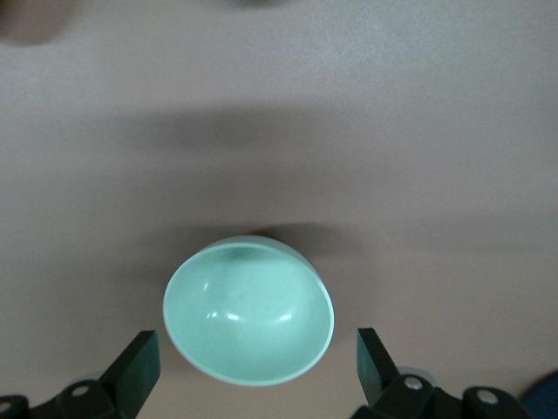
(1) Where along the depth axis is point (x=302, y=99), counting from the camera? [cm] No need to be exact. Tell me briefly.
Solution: 25 centimeters, roughly.
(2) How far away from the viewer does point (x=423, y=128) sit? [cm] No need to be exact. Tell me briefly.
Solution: Roughly 25 centimeters from the viewpoint.
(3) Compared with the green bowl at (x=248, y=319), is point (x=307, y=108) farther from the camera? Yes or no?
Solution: No
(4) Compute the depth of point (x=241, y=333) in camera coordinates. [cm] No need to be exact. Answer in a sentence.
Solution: The depth is 31 centimeters.
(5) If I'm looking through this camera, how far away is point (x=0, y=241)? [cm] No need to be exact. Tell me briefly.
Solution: Maybe 31 centimeters.
